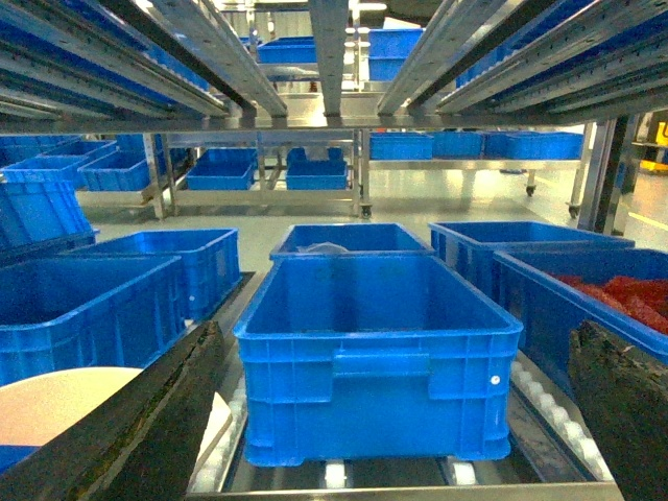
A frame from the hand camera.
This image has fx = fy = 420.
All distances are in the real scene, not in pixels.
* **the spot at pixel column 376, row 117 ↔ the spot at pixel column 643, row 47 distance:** 69.7 centimeters
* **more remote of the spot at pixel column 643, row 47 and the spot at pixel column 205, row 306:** The spot at pixel column 205, row 306
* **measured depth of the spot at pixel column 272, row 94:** 93.4 centimeters
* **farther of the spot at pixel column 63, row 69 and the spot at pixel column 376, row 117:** The spot at pixel column 376, row 117
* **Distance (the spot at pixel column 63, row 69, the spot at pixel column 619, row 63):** 89.9 centimeters
